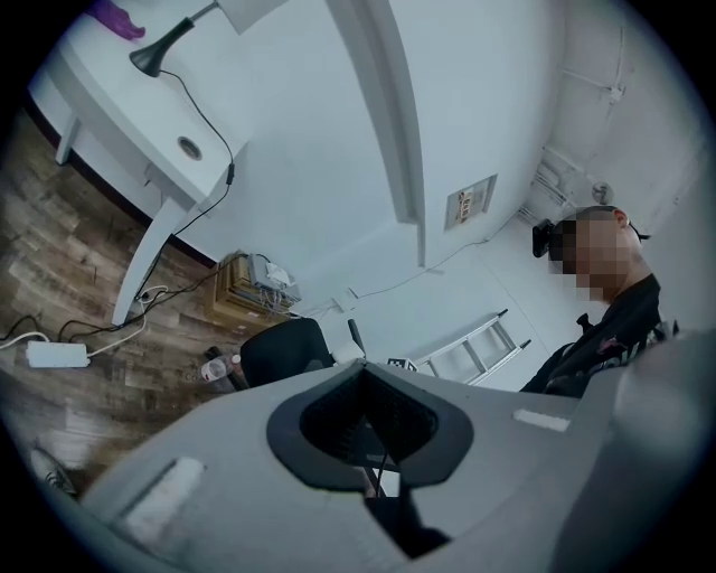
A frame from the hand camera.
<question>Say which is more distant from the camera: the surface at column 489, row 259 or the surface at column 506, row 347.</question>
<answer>The surface at column 489, row 259</answer>
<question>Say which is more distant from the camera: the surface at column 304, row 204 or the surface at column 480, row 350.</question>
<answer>The surface at column 480, row 350</answer>
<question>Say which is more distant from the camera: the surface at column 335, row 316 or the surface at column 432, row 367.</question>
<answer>The surface at column 335, row 316</answer>
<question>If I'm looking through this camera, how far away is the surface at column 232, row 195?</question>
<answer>2.2 feet</answer>
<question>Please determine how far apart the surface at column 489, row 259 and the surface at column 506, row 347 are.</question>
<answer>3.2 feet</answer>
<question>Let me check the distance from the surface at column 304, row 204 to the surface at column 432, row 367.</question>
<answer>4.9 feet</answer>
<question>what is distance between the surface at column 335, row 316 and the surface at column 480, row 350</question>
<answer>4.9 feet</answer>
